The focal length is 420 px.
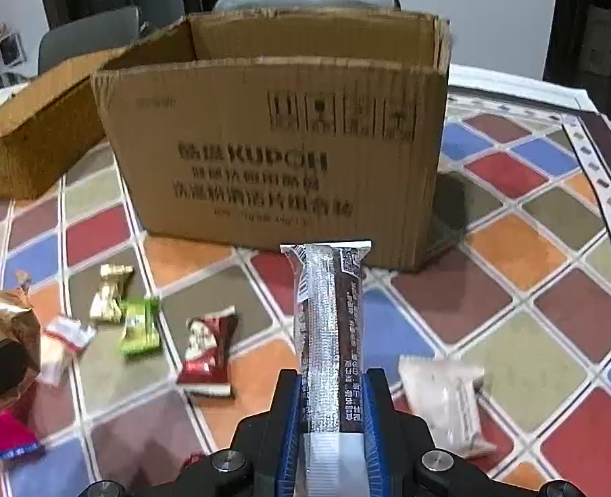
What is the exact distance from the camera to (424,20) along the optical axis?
0.285m

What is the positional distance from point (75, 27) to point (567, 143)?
3.637 feet

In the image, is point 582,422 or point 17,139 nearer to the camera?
point 582,422

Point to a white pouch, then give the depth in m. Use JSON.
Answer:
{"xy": [443, 406], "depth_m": 0.188}

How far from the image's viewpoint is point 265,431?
0.089 meters

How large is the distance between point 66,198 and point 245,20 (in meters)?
0.270

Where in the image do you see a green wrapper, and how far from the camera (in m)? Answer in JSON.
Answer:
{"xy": [140, 324], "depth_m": 0.261}

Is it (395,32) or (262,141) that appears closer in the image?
(262,141)

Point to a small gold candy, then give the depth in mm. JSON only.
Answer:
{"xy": [112, 294], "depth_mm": 287}

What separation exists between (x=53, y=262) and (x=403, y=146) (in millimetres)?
317

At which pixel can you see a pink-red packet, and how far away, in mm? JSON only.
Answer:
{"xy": [1, 439], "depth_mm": 190}

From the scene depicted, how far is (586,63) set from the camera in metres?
2.548

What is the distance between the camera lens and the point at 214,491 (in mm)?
68

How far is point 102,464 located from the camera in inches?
7.97

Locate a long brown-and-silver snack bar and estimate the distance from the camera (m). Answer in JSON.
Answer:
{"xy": [332, 345], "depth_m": 0.117}

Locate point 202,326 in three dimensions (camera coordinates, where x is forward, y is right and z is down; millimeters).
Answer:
(249, -64, 47)

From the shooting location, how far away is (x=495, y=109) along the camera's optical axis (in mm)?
482

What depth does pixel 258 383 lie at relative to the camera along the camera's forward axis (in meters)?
0.239

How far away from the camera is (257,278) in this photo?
30.0 cm

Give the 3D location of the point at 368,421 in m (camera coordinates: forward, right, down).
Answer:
(0.095, 0.015, 0.042)

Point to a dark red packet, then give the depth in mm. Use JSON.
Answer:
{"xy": [208, 355], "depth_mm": 234}

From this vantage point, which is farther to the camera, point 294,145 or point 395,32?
point 395,32

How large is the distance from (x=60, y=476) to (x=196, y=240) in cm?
21.0
